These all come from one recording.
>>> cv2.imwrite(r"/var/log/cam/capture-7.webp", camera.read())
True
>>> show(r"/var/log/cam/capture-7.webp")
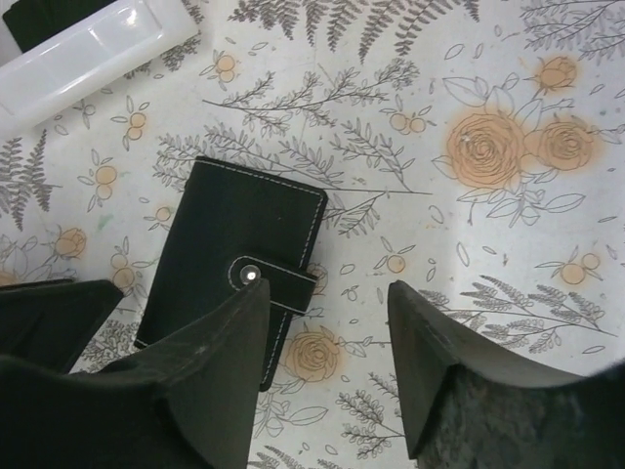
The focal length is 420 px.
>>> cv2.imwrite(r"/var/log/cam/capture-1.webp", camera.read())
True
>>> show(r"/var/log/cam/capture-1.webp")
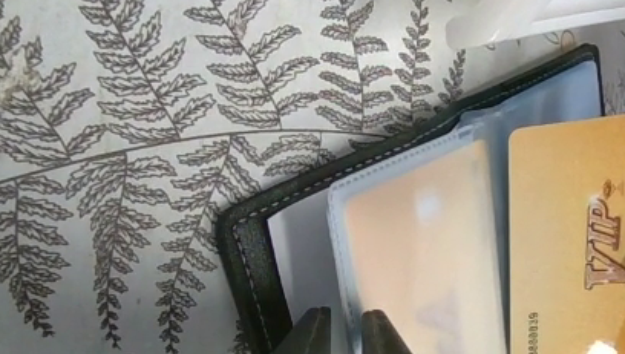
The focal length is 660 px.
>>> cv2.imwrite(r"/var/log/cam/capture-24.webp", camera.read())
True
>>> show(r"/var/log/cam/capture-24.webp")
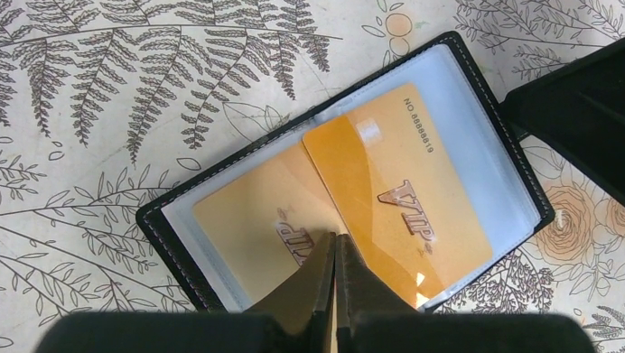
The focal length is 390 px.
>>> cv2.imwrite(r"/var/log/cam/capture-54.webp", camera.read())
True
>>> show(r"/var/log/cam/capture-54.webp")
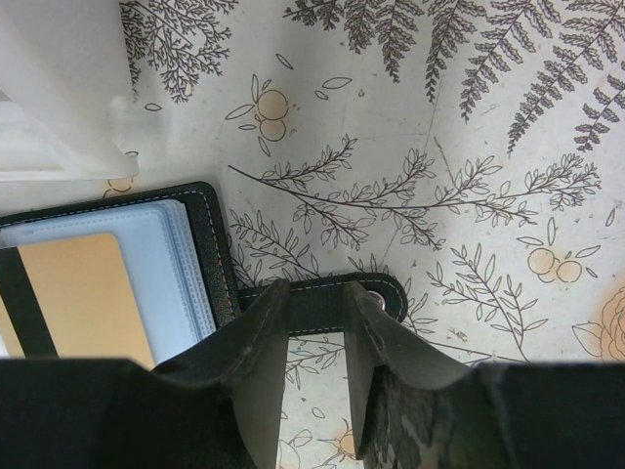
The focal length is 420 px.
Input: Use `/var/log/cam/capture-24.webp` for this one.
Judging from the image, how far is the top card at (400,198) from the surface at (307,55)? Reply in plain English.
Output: Straight-line distance, the top card at (400,198) to the surface at (307,55): 0.073 m.
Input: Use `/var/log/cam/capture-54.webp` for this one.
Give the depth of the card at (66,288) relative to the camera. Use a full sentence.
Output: The card at (66,288) is at a depth of 0.147 m.
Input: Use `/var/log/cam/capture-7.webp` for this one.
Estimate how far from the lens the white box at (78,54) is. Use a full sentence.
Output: The z-distance from the camera to the white box at (78,54) is 0.213 m.
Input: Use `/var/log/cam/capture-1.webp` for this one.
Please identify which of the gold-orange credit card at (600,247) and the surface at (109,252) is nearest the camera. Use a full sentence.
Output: Weighing the gold-orange credit card at (600,247) against the surface at (109,252) for camera distance, the nearer is the surface at (109,252).
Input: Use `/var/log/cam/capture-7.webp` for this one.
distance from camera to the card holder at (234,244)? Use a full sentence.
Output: The card holder at (234,244) is at a depth of 0.216 m.
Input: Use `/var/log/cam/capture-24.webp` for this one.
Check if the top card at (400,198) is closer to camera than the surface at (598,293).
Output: Yes
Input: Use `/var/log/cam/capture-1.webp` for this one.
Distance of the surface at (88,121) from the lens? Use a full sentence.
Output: From where the picture was taken, the surface at (88,121) is about 0.117 m away.
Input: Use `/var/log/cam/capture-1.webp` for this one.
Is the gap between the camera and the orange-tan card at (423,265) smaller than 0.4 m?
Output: Yes
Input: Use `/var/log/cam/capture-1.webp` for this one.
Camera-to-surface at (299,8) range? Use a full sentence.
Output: The distance between the lens and the surface at (299,8) is 0.146 m.
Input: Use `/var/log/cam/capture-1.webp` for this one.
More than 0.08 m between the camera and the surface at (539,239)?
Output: Yes
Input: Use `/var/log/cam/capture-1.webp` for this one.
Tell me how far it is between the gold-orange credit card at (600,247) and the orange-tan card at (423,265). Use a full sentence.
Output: Taking depth into account, the gold-orange credit card at (600,247) and the orange-tan card at (423,265) are 0.054 m apart.
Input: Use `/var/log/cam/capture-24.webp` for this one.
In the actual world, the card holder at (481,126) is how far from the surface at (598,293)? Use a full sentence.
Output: The card holder at (481,126) and the surface at (598,293) sit about 0.111 m from each other.
